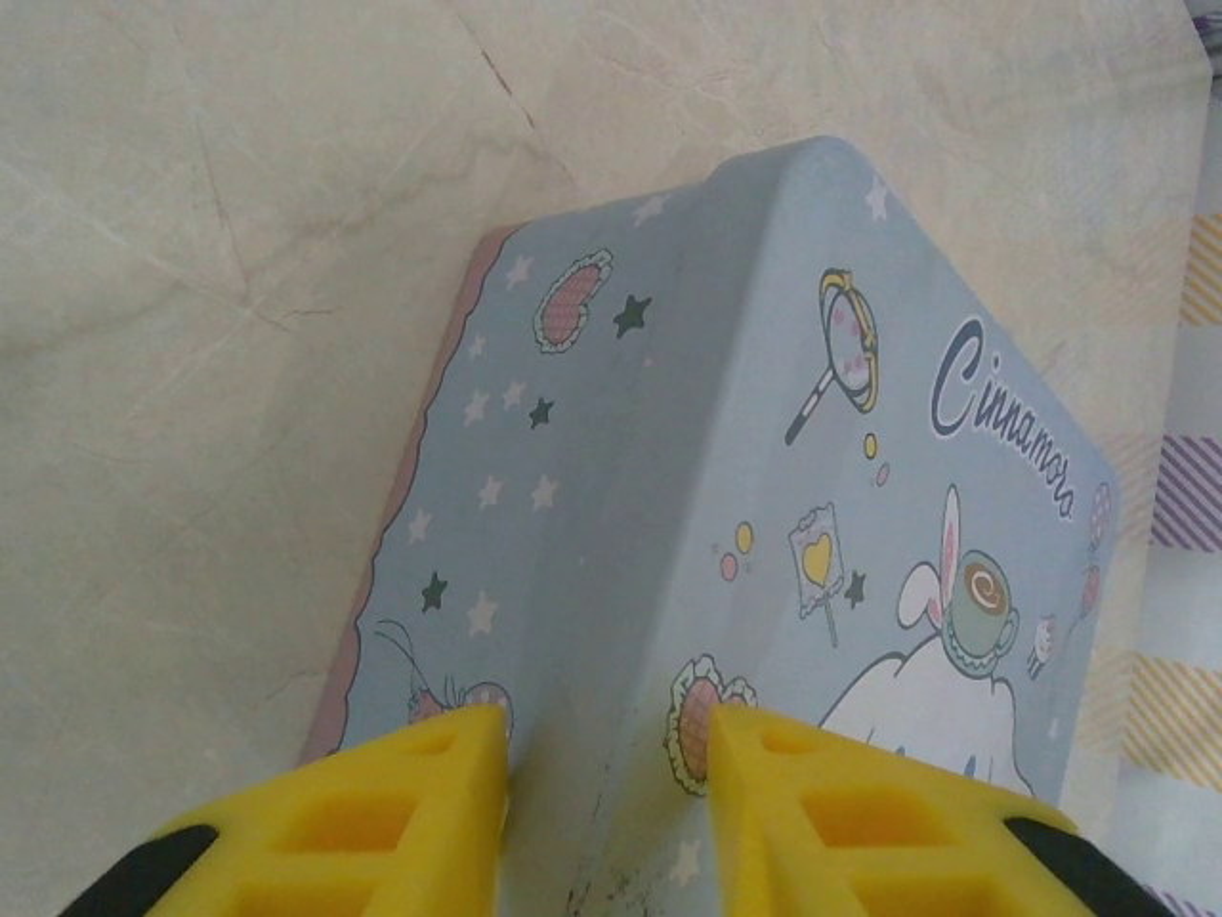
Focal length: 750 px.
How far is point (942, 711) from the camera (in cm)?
13.8
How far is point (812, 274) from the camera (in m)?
0.096
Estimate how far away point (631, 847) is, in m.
0.083
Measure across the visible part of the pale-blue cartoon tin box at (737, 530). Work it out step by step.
Actual size ≈ 16.2 cm
Edges: (341, 654), (1076, 426)
Apparent size = √((1076 − 341)² + (654 − 426)²) = 770 px
